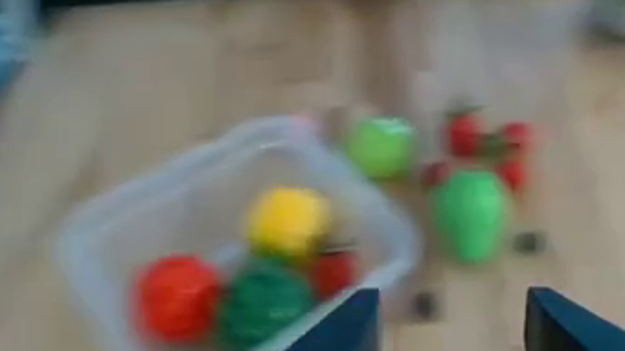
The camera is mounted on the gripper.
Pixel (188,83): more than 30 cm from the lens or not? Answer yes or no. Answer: yes
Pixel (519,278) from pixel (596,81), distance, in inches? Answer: about 9.6 in
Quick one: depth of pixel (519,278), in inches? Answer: about 15.4 in
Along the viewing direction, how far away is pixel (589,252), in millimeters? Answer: about 397 mm
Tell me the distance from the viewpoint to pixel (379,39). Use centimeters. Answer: about 62.6 cm
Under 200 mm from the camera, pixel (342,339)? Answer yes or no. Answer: yes
